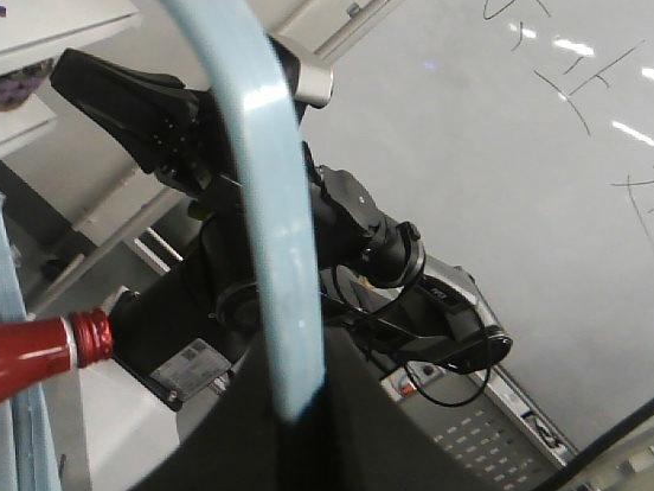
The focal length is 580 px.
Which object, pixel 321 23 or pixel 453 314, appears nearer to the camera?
pixel 453 314

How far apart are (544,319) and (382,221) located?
2.998ft

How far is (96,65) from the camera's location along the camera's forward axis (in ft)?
1.066

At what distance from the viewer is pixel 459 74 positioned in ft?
3.574

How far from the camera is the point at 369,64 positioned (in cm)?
109.0

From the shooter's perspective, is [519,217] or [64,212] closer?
[519,217]

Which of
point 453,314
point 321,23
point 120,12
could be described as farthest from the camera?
point 321,23

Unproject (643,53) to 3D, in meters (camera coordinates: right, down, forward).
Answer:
(0.565, -0.343, 1.060)

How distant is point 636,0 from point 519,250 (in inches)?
19.70

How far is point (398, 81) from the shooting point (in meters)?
1.100

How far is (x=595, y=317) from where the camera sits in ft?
4.173

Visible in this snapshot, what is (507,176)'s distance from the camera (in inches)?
45.75

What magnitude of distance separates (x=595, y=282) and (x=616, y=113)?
35.1 cm

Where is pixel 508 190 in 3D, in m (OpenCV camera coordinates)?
(0.360, -0.110, 1.173)

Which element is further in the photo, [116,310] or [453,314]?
[453,314]

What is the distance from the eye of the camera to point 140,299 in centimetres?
48.9

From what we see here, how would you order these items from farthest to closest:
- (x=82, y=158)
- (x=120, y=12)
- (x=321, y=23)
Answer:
(x=82, y=158)
(x=321, y=23)
(x=120, y=12)

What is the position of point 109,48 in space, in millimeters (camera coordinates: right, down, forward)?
(-539, -489, 1398)

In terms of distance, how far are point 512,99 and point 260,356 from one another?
111.1 cm

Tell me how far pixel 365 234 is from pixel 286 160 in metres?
0.385

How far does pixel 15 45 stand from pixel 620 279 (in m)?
1.166

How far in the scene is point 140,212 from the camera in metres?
1.212

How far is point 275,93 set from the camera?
0.077 m
